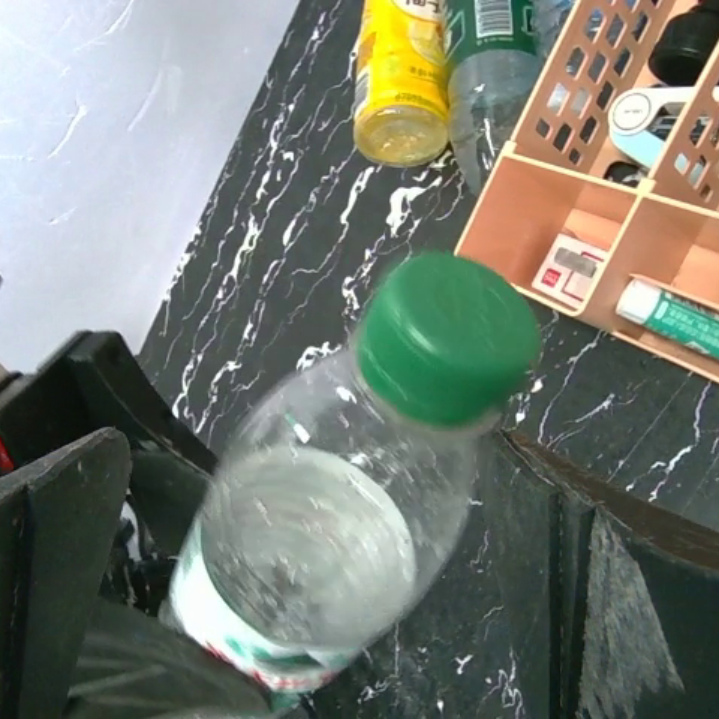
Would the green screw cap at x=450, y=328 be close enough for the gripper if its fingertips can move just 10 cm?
Yes
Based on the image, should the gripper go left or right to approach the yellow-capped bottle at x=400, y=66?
right
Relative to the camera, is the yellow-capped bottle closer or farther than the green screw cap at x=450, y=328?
farther
